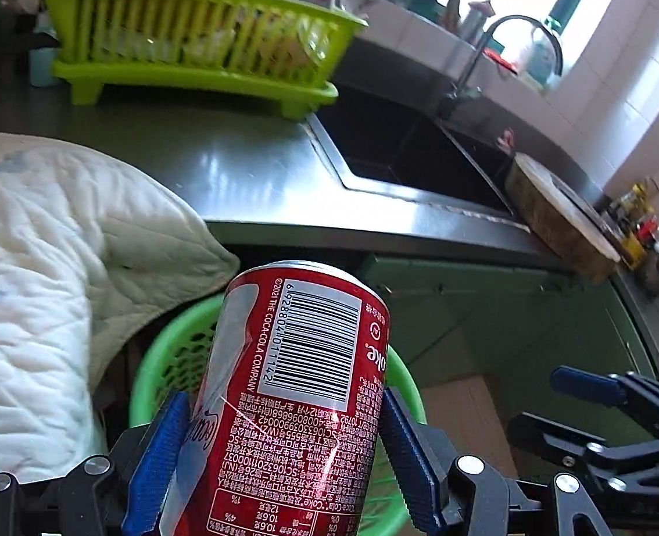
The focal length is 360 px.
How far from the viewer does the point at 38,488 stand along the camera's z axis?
5.4 centimetres

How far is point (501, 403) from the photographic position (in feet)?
4.19

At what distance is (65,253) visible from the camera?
0.21m

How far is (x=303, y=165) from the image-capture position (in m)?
0.42

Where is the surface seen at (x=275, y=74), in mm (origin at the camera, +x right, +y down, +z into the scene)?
(-63, -260, 425)

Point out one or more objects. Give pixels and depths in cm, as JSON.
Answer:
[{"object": "red cola can", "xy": [298, 392], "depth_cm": 9.2}]

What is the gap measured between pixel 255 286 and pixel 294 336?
22 millimetres

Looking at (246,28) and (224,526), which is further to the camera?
(246,28)

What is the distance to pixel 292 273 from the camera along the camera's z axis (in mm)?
110

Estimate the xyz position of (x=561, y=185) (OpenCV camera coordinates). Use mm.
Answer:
(588, -219, 748)

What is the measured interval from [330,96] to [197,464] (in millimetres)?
476

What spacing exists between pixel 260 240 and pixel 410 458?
284 mm

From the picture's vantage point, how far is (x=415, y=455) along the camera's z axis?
8.2 centimetres

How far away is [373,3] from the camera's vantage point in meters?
0.58

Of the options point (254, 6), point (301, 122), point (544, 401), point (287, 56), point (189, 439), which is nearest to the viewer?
point (189, 439)

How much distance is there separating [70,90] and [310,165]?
369mm

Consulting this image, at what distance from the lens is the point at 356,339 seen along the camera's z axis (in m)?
0.11

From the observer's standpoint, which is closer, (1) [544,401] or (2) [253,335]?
(2) [253,335]
